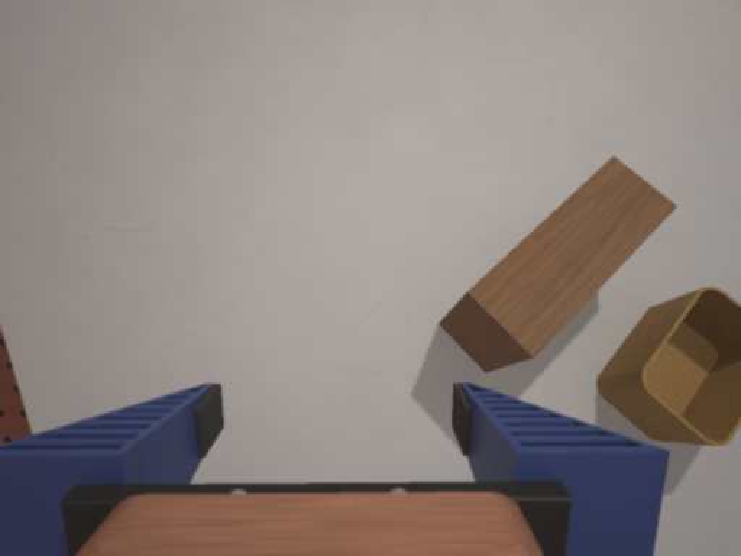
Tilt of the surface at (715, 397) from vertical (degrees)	0
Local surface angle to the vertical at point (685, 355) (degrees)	90
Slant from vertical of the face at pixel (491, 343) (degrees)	0
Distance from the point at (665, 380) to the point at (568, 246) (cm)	13.4
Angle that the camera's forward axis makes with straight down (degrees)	19
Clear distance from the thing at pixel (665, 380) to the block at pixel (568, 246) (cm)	4.8
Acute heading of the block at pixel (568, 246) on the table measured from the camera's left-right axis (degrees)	42
